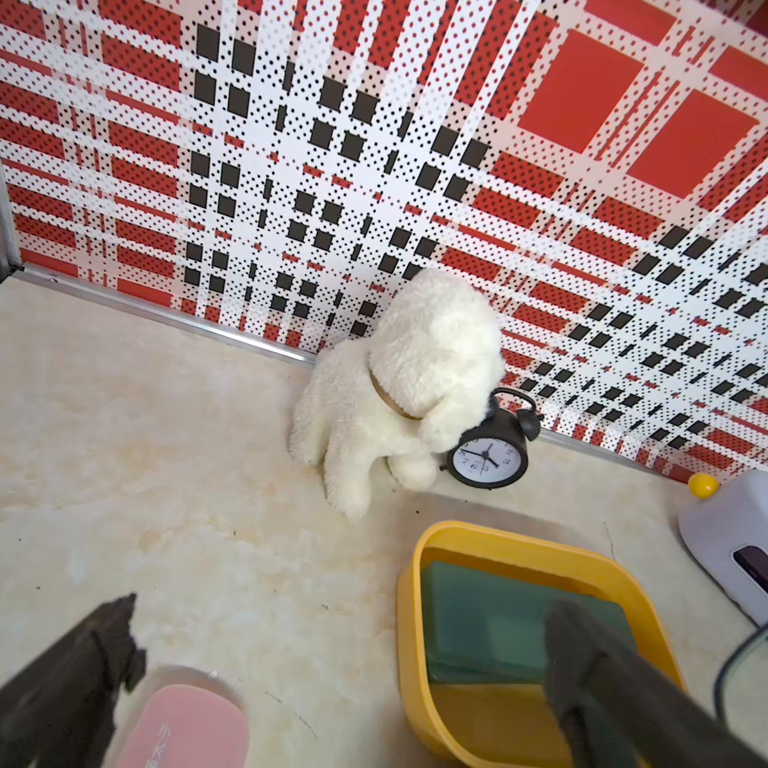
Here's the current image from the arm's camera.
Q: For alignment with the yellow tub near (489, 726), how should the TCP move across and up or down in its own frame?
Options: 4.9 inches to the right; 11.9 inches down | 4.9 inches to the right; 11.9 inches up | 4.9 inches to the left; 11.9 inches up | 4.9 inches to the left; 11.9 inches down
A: 4.9 inches to the right; 11.9 inches down
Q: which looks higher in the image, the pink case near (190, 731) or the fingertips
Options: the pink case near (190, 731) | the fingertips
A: the fingertips
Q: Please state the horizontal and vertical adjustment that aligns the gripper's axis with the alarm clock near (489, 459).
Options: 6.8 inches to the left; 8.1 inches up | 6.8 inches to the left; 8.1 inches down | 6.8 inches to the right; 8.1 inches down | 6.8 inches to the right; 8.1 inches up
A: 6.8 inches to the right; 8.1 inches down
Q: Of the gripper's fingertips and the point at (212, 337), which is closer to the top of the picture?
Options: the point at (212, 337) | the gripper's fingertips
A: the point at (212, 337)
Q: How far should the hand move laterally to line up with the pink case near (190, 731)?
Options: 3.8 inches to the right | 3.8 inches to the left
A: 3.8 inches to the left
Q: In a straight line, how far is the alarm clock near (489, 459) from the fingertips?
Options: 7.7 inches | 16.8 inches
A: 16.8 inches
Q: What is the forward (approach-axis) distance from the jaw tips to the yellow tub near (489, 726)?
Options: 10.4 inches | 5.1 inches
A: 5.1 inches
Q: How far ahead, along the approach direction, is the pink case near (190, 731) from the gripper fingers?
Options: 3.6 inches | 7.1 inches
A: 3.6 inches
